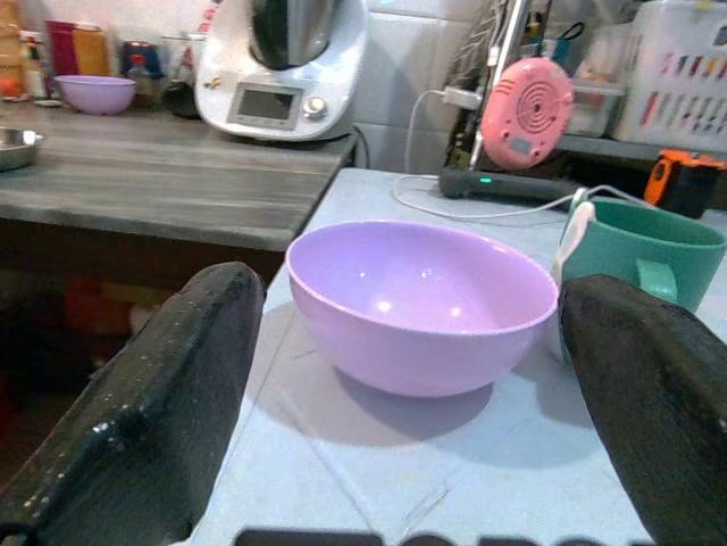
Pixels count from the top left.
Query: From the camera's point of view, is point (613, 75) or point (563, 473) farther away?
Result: Point (613, 75) is further away.
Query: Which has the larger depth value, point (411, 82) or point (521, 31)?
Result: Point (411, 82) is more distant.
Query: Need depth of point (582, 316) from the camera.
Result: I'd say 9.1 cm.
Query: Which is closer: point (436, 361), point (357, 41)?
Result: The closer one is point (436, 361).
